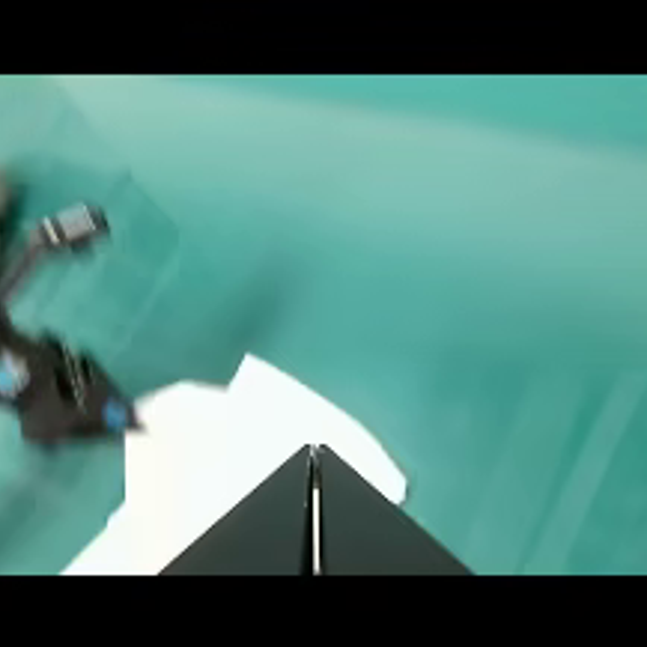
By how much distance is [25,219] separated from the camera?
77.5 centimetres

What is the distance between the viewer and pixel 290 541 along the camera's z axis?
11.4cm

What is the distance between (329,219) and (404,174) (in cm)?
8.1

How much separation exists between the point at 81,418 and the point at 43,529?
139 millimetres

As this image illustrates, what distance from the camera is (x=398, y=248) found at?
62.7 centimetres

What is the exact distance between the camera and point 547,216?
0.604 m

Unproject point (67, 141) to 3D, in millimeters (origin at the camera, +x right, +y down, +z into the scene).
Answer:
(-306, -217, 811)

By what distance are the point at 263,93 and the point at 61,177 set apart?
10.00 inches

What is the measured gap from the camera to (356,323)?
1.952ft

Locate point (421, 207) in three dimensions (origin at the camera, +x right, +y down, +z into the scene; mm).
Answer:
(90, -106, 641)

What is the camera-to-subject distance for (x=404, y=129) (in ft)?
2.251

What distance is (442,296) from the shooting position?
0.593 metres

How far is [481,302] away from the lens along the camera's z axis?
58.2cm

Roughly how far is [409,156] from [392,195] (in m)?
0.045

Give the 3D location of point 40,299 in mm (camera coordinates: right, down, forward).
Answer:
(-303, -26, 717)

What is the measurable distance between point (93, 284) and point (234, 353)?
0.195 m

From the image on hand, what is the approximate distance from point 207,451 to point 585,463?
0.985 feet

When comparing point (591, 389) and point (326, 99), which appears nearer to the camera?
point (591, 389)

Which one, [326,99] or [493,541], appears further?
[326,99]

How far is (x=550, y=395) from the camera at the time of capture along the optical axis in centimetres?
53.2
